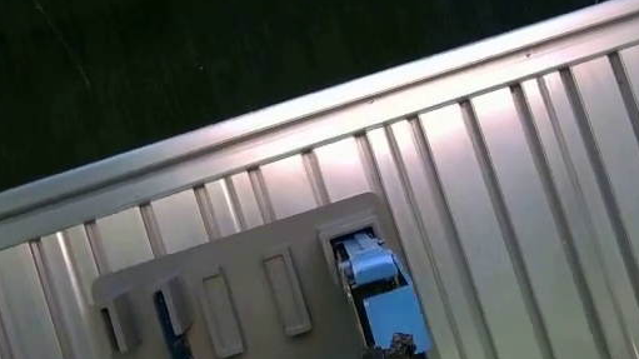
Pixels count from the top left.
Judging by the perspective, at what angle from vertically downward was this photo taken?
1 deg
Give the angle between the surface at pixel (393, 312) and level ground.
8 deg
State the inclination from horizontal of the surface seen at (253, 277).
2 deg
